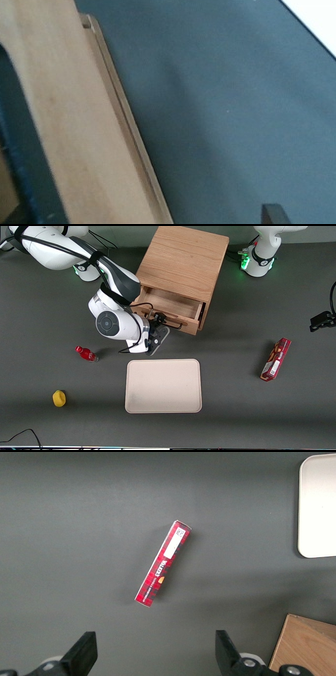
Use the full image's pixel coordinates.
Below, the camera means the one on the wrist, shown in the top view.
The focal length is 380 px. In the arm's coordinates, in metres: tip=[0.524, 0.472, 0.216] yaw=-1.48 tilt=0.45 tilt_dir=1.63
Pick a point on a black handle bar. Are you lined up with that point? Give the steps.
Black handle bar: pixel (10, 130)
Spot straight below the gripper: (146, 211)
Gap right in the picture ≈ -0.022 m
Gap up in the picture ≈ 0.042 m
Picture right, in the arm's axes = (cos(yaw), sin(yaw)) = (cos(-1.48), sin(-1.48)) = (0.091, -0.996)
Picture up, in the arm's axes = (-sin(yaw), cos(yaw)) = (0.996, 0.091)
Move = gap right · picture right + gap up · picture up = -0.022 · (0.091, -0.996) + 0.042 · (0.996, 0.091) = (0.040, 0.026) m
New position = tip + move = (0.524, 0.472) + (0.040, 0.026) = (0.564, 0.498) m
Distance to move = √(0.040² + 0.026²) = 0.048 m
Lined up (within 0.02 m)? 0.048 ≥ 0.02, so no
